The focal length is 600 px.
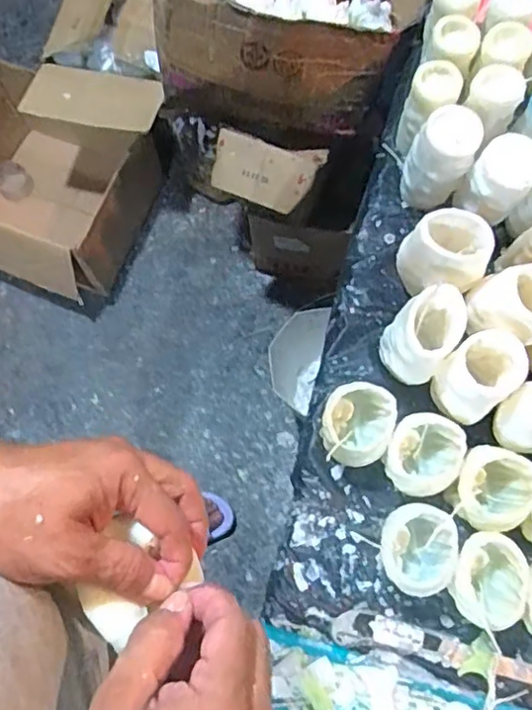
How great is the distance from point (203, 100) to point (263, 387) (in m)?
0.615

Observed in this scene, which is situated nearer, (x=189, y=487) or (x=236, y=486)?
(x=189, y=487)

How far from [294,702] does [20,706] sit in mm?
364

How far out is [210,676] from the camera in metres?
0.264

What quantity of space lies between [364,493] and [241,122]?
66.6cm

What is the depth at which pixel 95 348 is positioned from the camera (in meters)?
1.378

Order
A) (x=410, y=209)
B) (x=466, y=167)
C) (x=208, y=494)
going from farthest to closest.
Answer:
(x=208, y=494), (x=410, y=209), (x=466, y=167)

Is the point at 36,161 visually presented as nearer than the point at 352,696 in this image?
No

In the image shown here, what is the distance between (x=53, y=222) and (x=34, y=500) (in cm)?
132.0

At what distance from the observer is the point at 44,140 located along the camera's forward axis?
4.803 ft

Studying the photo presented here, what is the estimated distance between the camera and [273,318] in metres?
1.387

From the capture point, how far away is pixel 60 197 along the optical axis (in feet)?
4.844

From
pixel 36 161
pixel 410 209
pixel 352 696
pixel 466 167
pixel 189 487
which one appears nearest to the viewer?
pixel 189 487

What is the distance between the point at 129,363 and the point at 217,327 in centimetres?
21.7

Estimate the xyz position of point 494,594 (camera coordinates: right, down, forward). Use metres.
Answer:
(0.215, 0.225, 0.562)

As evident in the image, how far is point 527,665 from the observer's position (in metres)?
0.566

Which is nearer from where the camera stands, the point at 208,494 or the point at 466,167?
the point at 466,167

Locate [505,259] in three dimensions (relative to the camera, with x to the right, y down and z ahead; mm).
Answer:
(253, -101, 634)

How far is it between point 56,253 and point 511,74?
91.1cm

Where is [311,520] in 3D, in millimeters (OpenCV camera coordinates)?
(46, 167, 603)

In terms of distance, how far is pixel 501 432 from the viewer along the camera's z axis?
1.908ft

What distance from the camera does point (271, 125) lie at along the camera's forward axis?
3.248ft

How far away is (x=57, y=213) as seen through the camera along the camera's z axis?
4.839ft
